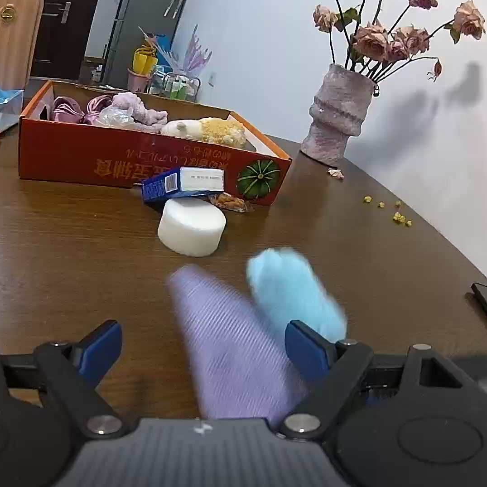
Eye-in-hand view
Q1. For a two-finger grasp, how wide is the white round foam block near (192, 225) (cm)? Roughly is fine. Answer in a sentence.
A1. The real-world width of the white round foam block near (192, 225) is close to 6cm.

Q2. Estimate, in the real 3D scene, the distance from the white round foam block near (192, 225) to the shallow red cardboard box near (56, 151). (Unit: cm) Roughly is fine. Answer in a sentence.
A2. A straight line from the white round foam block near (192, 225) to the shallow red cardboard box near (56, 151) would be 17cm long.

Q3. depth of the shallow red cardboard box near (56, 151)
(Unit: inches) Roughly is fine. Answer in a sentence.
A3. The depth of the shallow red cardboard box near (56, 151) is 13in.

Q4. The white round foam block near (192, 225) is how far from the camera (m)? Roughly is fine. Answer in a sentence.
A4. Relative to the camera, the white round foam block near (192, 225) sits at a depth of 0.30m.

